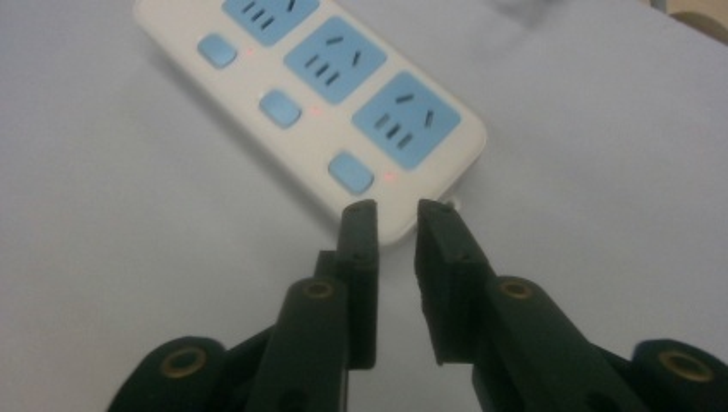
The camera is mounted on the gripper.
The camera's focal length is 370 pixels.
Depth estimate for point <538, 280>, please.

17.0 centimetres

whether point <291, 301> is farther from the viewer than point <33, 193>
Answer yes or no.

No

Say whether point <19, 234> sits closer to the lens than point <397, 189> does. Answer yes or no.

No

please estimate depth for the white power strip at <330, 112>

15.7 centimetres

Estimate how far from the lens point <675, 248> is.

17.4 centimetres

